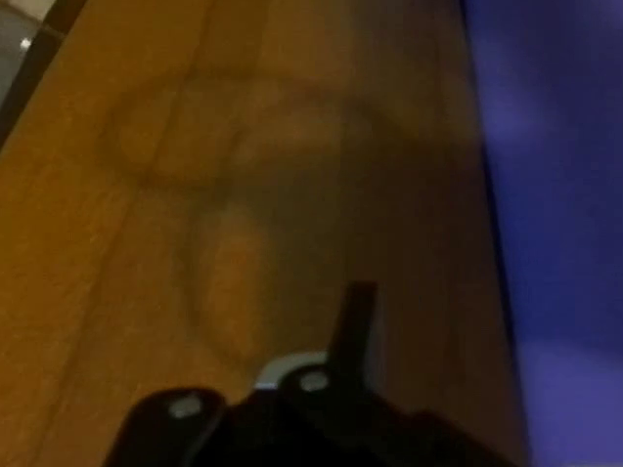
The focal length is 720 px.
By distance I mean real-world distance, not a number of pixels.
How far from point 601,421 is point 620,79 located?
0.315 m

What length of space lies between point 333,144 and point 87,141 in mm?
207

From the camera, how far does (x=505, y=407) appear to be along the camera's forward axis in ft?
1.751

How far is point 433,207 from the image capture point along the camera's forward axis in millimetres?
643

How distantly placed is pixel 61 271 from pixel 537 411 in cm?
34.6

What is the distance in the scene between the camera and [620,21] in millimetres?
649

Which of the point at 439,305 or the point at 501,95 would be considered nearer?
the point at 439,305

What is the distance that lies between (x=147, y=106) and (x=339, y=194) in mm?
155

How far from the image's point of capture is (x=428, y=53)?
815 millimetres

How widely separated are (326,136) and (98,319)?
10.70 inches

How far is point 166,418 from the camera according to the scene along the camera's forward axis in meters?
0.110

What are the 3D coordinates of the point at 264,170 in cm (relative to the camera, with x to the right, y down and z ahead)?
(-3.3, -4.7, 54.1)

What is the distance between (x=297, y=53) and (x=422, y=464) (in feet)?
1.967

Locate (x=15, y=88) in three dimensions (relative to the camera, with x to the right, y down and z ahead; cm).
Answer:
(-18.1, -9.1, 48.8)

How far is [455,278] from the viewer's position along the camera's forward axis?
597 mm

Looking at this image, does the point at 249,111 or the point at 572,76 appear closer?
the point at 249,111

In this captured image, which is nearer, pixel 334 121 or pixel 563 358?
pixel 563 358

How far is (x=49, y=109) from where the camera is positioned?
1.546 ft

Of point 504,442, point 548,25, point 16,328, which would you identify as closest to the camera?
point 16,328

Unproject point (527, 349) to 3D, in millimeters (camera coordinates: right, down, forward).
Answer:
(177, 96, 569)

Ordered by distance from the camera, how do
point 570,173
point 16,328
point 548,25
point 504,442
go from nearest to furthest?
point 16,328, point 504,442, point 570,173, point 548,25

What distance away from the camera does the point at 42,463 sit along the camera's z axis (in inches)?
13.76

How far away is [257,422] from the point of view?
11.7 centimetres
